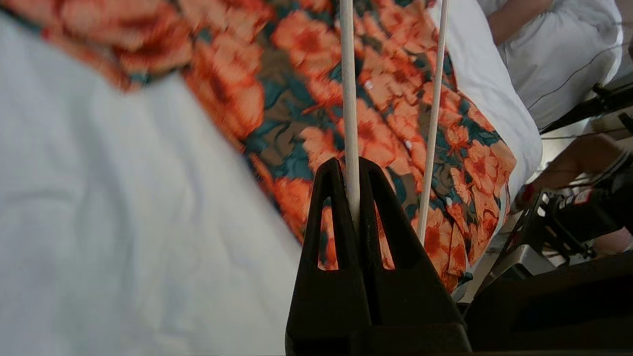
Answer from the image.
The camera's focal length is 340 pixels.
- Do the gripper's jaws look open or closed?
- Closed, or nearly so
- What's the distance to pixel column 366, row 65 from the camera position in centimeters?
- ~48.6 centimetres
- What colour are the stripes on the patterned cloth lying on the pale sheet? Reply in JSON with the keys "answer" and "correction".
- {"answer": null, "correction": "The patterned cloth has no stripes; it has a floral print."}
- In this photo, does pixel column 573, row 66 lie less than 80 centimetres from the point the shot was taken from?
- no
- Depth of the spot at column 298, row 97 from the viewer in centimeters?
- ~40.2 centimetres
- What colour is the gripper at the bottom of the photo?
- Black
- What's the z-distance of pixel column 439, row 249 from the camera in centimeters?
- ~46.7 centimetres
